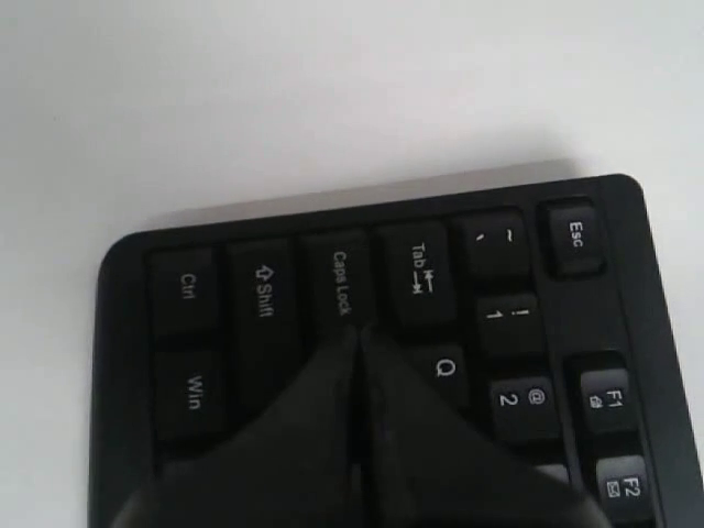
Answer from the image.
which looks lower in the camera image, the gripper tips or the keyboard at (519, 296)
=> the gripper tips
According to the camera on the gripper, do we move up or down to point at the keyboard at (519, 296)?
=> up
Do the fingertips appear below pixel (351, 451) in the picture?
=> no
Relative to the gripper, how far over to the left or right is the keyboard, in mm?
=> right: 39
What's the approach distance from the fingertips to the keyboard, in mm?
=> 15
